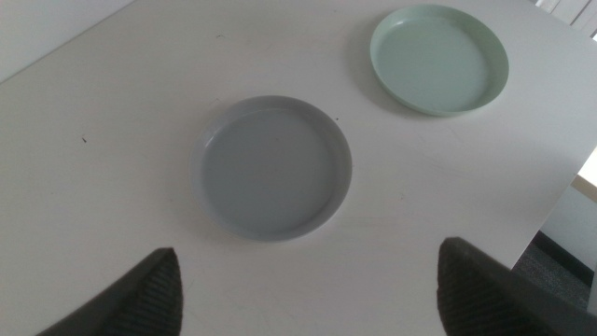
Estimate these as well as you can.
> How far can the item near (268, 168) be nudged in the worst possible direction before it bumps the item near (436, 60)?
0.097 m.
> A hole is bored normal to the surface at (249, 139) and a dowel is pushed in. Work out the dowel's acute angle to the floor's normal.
1 degree.
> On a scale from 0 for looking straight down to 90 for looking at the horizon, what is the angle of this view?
30 degrees.
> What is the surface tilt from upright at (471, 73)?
89 degrees.
